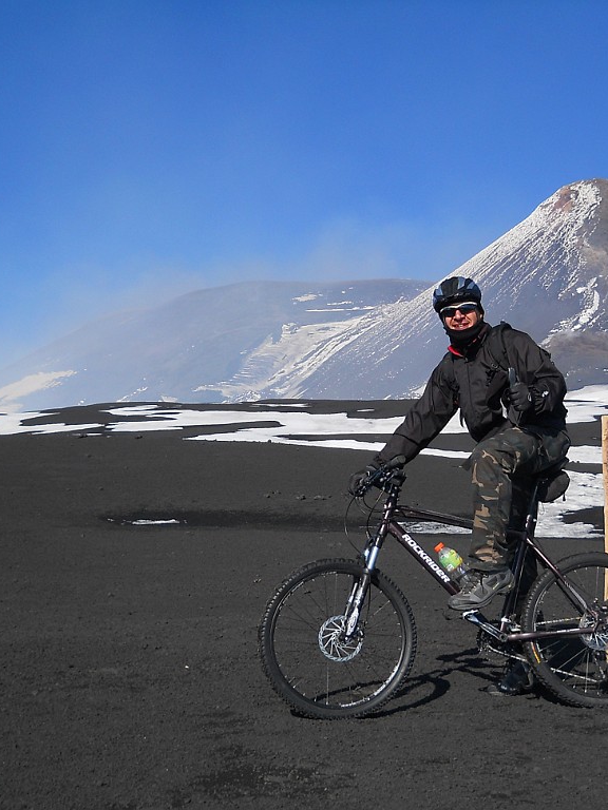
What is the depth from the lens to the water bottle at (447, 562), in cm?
523.4
